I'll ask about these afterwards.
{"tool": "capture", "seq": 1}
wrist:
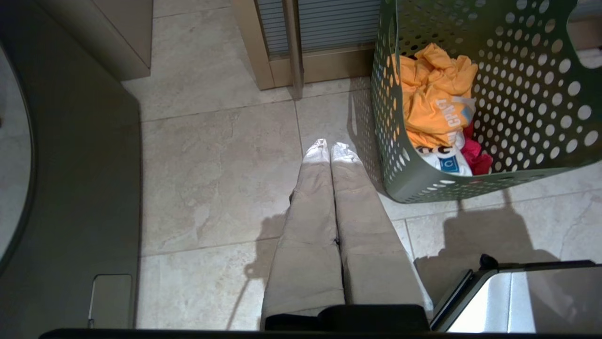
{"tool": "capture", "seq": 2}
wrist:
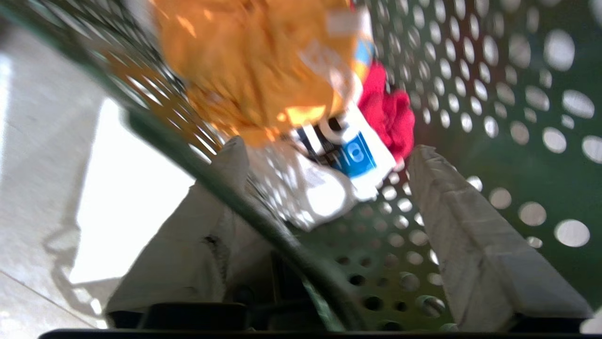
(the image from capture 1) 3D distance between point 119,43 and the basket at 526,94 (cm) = 88.8
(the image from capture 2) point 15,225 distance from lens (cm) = 43.4
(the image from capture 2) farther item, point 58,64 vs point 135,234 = point 135,234
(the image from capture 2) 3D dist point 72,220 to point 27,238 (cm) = 6.8
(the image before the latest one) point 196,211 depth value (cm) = 71.7
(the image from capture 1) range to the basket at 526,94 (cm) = 52.5
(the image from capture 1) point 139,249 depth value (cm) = 70.4
